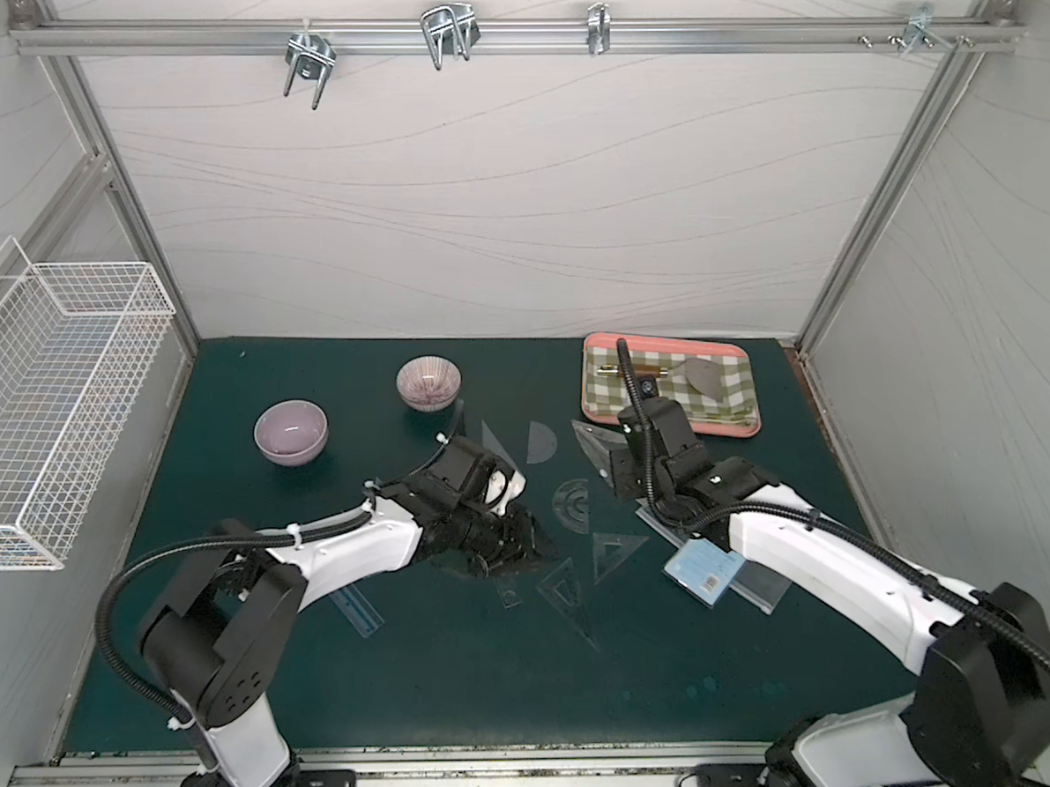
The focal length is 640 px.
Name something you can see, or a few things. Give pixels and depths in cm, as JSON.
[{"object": "plain lilac bowl", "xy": [289, 432], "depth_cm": 107.3}, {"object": "purple striped bowl", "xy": [428, 383], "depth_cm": 115.5}]
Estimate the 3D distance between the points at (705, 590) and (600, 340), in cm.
51.8
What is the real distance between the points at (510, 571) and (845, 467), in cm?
66.7
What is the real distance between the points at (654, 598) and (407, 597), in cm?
35.0
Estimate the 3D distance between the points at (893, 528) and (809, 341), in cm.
38.3
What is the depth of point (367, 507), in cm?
60.3
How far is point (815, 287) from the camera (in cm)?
118.6
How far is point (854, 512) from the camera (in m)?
1.02
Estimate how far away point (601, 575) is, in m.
0.94
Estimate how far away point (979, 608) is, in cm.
45.0
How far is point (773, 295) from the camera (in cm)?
120.0
